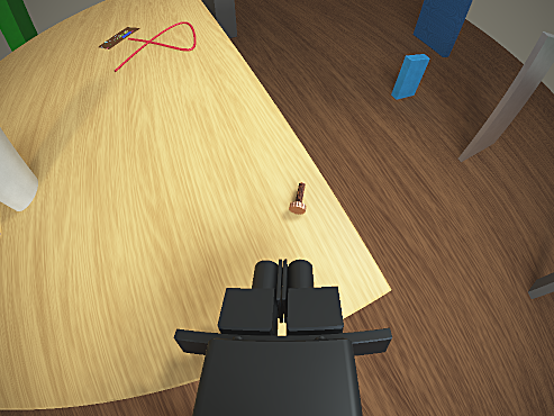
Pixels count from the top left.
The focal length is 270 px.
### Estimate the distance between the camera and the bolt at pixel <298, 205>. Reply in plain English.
The bolt at pixel <298, 205> appears at a camera distance of 22.0 centimeters.

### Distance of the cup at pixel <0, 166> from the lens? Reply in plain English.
Seen from the camera, the cup at pixel <0, 166> lies at a depth of 17.7 centimeters.

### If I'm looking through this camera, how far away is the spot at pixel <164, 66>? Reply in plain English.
From the viewpoint of this photo, the spot at pixel <164, 66> is 34.3 centimeters away.

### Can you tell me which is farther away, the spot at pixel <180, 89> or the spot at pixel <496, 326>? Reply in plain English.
For the spot at pixel <180, 89> versus the spot at pixel <496, 326>, the deeper object is the spot at pixel <496, 326>.

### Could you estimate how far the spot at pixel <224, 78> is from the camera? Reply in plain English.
Measured from the camera, the spot at pixel <224, 78> is 32.3 centimeters away.

